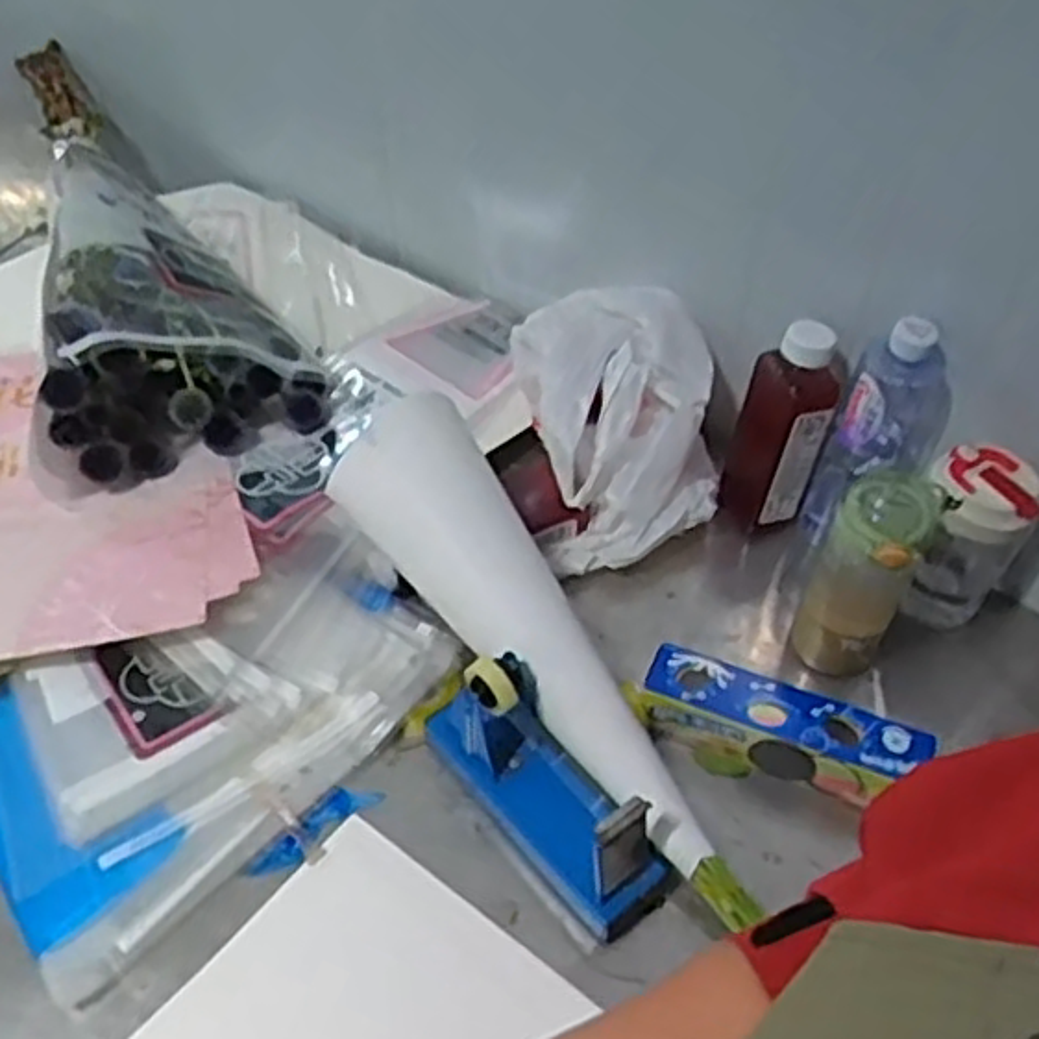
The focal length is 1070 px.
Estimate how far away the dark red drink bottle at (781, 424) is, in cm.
91.2
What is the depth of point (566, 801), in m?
0.71
